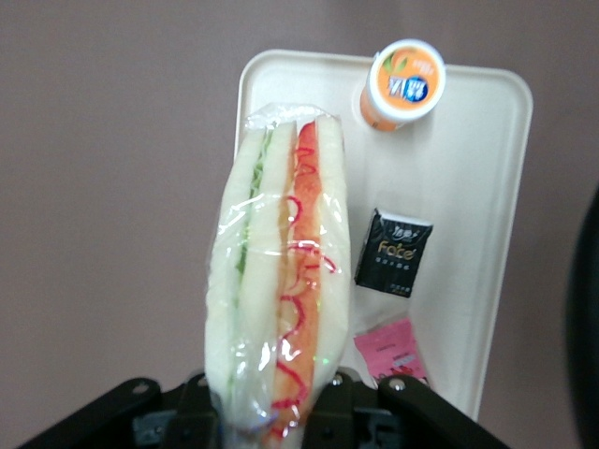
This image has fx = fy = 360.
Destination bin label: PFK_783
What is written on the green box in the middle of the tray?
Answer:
The box is black, not green; it reads "Face" or similar.
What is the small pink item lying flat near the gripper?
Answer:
A small pink packet
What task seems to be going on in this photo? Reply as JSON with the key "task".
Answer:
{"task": "picking up or placing a wrapped food item with a gripper"}
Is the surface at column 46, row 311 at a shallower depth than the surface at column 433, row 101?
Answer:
No.
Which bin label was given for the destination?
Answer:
The destination bin label is PFK_783.
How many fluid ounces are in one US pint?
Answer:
16 fluid ounces
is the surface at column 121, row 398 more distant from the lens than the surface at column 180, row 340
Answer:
No.
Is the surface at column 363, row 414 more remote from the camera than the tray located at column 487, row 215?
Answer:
No.
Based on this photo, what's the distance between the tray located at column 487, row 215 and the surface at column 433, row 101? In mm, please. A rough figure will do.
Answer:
146 millimetres.
